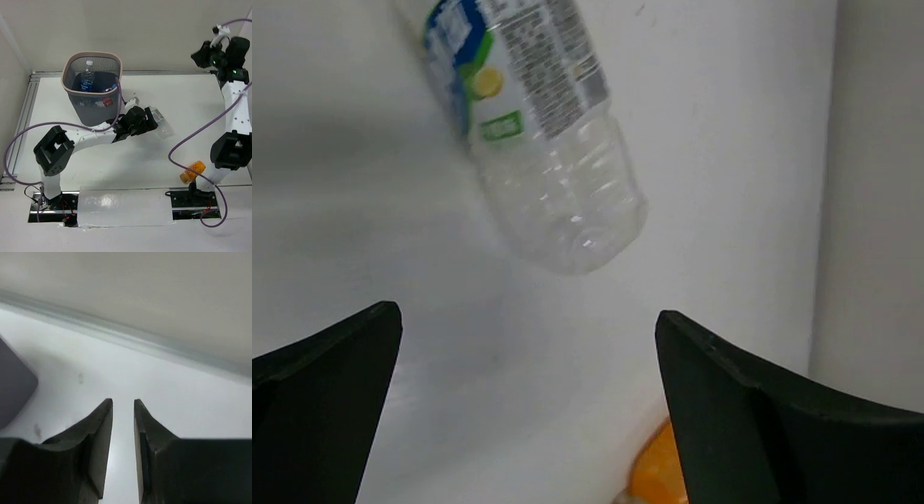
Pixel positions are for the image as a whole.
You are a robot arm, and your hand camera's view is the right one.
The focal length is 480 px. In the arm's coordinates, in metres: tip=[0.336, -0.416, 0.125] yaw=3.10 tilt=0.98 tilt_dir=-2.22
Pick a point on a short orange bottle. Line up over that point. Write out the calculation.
Short orange bottle: at (659, 502)
Going straight down, the gripper lands at: (393, 275)
Error right in the image ≈ 0.176 m
Error up in the image ≈ -0.178 m
Image right, in the arm's axes = (cos(yaw), sin(yaw)) = (cos(3.10), sin(3.10)) = (-0.999, 0.042)
Image up, in the arm's axes = (-sin(yaw), cos(yaw)) = (-0.042, -0.999)
Move = error right × image right + error up × image up = 0.176 × (-0.999, 0.042) + (-0.178) × (-0.042, -0.999) = (-0.168, 0.185) m
Target = tip + move = (0.336, -0.416) + (-0.168, 0.185) = (0.168, -0.231) m
Length of the move = √((-0.168)² + 0.185²) = 0.250 m
Lined up already (within 0.02 m)? 0.250 ≥ 0.02, so no
